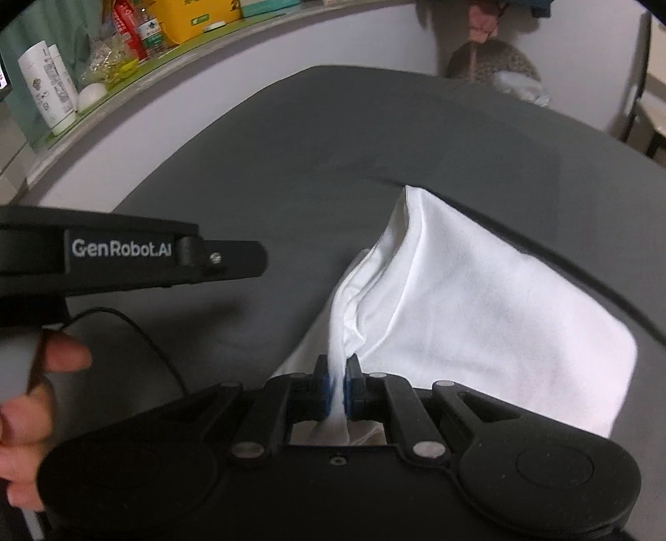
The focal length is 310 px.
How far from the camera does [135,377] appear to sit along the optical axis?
0.234 meters

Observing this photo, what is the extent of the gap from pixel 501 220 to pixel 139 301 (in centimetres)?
37.8

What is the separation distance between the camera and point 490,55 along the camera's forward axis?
0.996 m

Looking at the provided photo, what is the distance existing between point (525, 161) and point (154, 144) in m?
0.567

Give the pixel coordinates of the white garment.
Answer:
(478, 291)

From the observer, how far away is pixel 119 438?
5.4 centimetres

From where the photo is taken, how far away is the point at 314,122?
0.404 meters

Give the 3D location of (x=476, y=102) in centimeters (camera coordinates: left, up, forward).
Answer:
(-22.0, 29.4, 39.4)

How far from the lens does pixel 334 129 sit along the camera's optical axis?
0.387 meters

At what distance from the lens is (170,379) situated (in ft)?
0.755

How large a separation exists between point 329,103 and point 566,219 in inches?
15.04

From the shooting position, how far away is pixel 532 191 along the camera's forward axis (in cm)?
28.7

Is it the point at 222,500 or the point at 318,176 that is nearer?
the point at 222,500

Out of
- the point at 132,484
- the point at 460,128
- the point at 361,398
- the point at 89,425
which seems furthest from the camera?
the point at 460,128

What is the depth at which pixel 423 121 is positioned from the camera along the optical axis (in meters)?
0.374

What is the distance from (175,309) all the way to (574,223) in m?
0.419

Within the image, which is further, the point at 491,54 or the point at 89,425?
the point at 491,54

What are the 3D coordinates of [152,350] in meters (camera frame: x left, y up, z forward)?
(0.172, -0.058, 0.246)
